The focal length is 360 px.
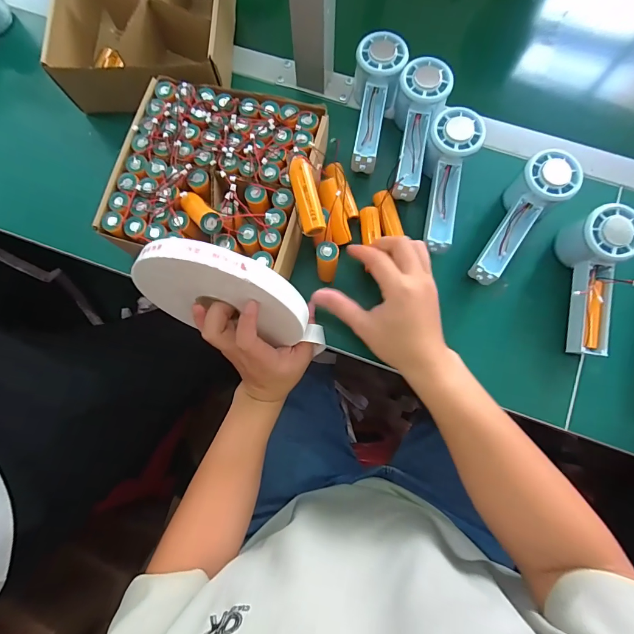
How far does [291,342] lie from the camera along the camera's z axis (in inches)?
15.49

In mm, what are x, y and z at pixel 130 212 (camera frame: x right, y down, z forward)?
(-185, -104, 356)

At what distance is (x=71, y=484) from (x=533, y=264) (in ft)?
2.684

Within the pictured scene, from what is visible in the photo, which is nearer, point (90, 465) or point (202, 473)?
point (202, 473)

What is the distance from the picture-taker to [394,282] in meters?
0.333

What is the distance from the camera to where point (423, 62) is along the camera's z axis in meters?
0.398

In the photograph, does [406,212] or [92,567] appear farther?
[92,567]

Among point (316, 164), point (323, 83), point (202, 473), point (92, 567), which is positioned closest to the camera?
point (316, 164)

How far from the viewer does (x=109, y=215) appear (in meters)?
0.358

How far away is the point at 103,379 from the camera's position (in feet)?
2.201

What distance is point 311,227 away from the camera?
13.14 inches

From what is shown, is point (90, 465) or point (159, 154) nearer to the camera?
point (159, 154)

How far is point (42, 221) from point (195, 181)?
42.2 centimetres

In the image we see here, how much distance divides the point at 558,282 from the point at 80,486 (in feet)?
2.734

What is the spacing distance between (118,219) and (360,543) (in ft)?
1.283

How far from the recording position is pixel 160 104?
0.377 metres

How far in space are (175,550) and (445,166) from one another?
1.625ft

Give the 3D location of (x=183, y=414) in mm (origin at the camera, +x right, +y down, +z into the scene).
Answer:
(-307, 225, 827)

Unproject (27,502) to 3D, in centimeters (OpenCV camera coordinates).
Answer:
(-47.1, 30.1, 58.5)

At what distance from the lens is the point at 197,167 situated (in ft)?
1.184

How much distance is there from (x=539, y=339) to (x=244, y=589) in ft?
1.252

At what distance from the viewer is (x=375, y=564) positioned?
0.304 m

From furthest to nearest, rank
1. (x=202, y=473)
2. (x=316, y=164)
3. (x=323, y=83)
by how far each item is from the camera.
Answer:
1. (x=323, y=83)
2. (x=202, y=473)
3. (x=316, y=164)
